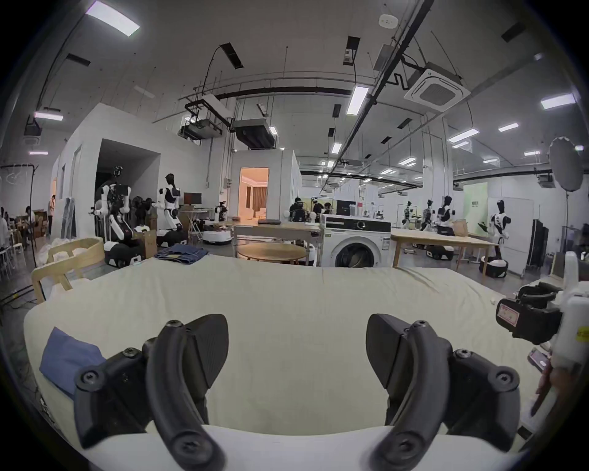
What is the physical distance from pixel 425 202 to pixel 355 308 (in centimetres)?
703.9

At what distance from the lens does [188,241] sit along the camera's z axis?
3.607m

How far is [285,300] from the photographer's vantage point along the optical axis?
0.583 m

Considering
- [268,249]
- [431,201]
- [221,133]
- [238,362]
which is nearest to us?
[238,362]

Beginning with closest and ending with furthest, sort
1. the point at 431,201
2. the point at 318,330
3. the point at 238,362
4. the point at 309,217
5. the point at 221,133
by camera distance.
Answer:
the point at 238,362 < the point at 318,330 < the point at 309,217 < the point at 431,201 < the point at 221,133

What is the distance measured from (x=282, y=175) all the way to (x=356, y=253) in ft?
17.677

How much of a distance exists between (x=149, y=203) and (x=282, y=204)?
172.70 inches

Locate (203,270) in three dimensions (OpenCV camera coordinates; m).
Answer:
(-0.441, 0.165, 0.760)

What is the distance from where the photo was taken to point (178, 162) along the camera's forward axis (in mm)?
4275

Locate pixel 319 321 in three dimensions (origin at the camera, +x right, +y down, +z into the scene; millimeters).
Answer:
(71, 248, 466)

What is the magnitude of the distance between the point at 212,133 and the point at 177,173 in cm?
184.1

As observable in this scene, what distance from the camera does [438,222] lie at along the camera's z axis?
3.479 meters

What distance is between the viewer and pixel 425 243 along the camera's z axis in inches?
51.32

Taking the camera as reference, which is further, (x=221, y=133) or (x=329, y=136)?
(x=329, y=136)

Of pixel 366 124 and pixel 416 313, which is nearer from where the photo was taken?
pixel 416 313

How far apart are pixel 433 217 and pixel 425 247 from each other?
96.7 centimetres

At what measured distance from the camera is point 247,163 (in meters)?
6.121

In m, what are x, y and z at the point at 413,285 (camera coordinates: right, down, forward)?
(0.574, 0.240, 0.698)

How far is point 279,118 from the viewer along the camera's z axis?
267.27 inches

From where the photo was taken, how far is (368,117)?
6.072 metres

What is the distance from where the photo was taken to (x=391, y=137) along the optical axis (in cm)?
752.1

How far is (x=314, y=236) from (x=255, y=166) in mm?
5470

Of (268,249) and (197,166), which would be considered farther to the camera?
(197,166)
